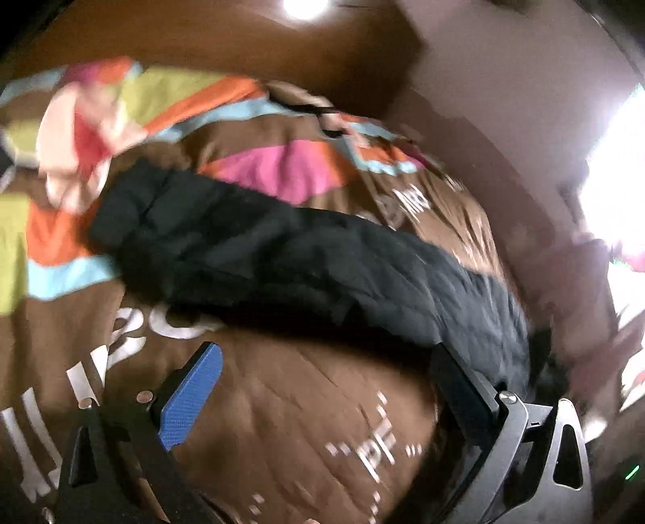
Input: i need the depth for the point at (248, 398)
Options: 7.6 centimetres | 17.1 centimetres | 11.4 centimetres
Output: 11.4 centimetres
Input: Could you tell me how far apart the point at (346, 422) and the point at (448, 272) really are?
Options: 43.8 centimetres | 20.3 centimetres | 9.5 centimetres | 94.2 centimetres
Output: 20.3 centimetres
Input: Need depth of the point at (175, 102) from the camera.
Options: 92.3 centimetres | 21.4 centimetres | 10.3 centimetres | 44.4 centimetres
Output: 21.4 centimetres
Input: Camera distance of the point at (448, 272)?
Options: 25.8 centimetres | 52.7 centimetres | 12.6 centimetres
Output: 25.8 centimetres
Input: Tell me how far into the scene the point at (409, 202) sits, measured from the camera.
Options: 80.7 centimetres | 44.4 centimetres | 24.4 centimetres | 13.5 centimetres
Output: 44.4 centimetres
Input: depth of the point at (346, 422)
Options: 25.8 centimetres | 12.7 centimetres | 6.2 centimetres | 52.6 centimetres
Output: 12.7 centimetres
